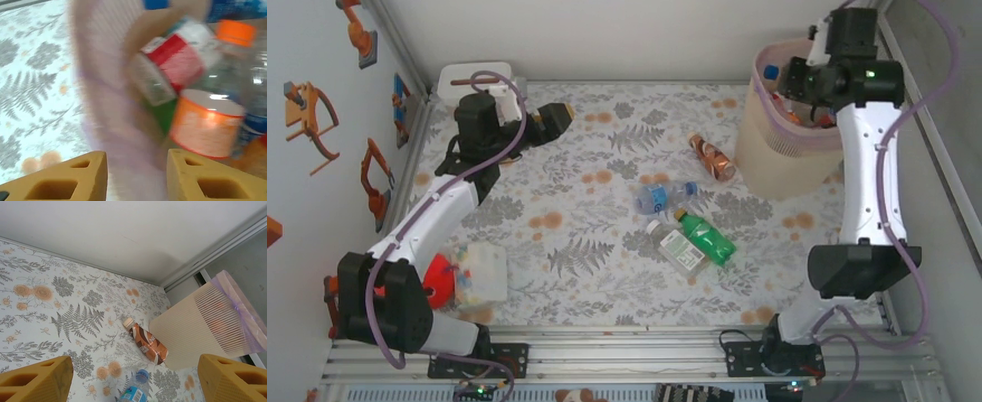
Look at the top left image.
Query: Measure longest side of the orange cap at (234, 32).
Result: 1.2 in.
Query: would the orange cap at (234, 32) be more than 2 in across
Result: Nope.
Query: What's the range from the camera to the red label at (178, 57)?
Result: 9.9 in.
